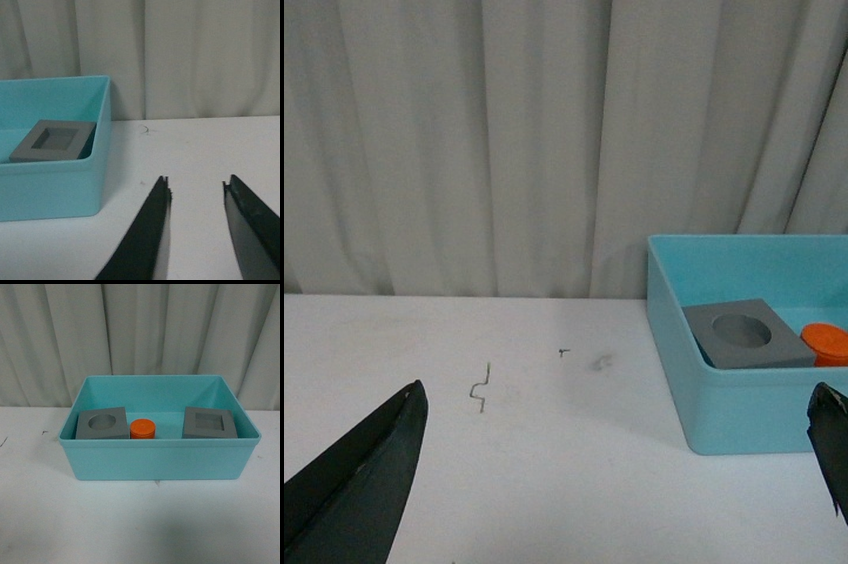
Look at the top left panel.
Is the box at (7, 191) located on the left relative to the gripper in this image?
Yes
Homework: in the wrist camera image, how far above or below the gripper axis is the box at (7, 191)? [mm] No need to be exact.
down by 203
Along the approach direction, how far is the box at (7, 191) past the fingertips? [mm] No need to be exact. Leave out the unit.
202
